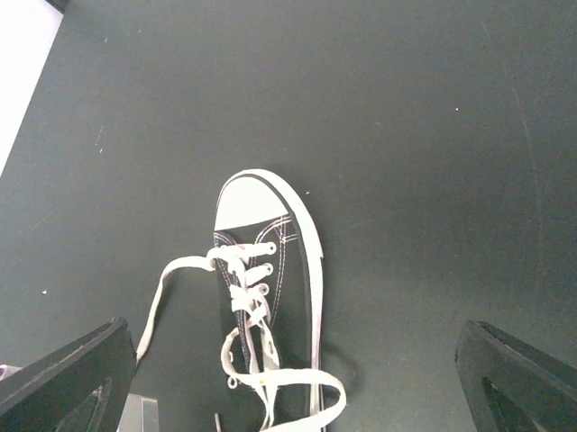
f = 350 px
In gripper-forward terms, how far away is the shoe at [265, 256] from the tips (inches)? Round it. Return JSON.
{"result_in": 7}

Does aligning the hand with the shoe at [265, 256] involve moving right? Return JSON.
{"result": false}

